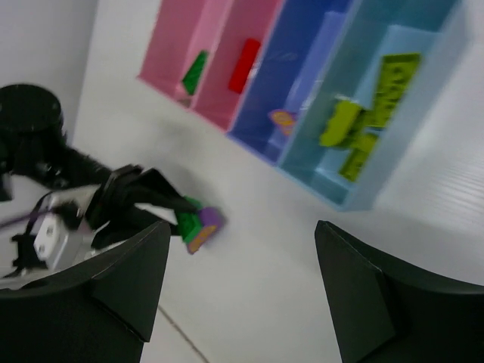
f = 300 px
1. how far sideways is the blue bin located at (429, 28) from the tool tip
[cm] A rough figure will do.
right 16 cm
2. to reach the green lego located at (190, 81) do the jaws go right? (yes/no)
no
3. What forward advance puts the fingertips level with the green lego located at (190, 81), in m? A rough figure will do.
about 0.34 m
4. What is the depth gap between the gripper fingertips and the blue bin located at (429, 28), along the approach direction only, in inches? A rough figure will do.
about 7 in
